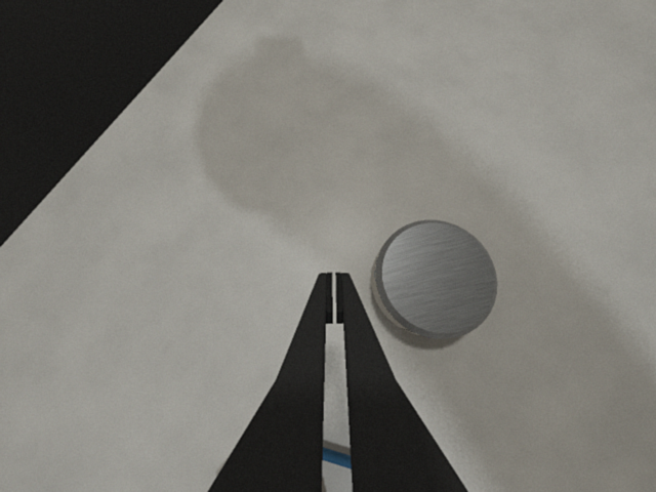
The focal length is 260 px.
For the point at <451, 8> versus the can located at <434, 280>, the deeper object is the point at <451, 8>.
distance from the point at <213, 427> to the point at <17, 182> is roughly 1.434 metres
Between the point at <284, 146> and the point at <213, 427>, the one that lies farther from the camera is the point at <284, 146>.
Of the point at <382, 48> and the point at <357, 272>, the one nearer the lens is the point at <357, 272>.
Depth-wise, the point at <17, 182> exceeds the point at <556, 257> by 0.786 metres.
